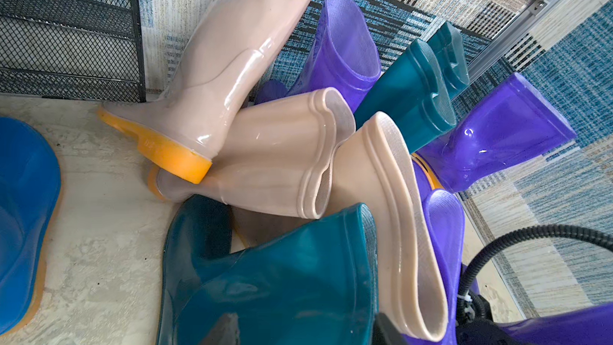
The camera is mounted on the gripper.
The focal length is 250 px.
Would a small leftward shift of the gripper, as seen by the wrist camera, take it away from or toward the beige boot at 179,126?
Options: toward | away from
toward
Imagine looking back at the camera from the far side of the scene. Would the beige boot at 179,126 be on your left or right compared to the teal boot at 297,286?
Options: right | left
right
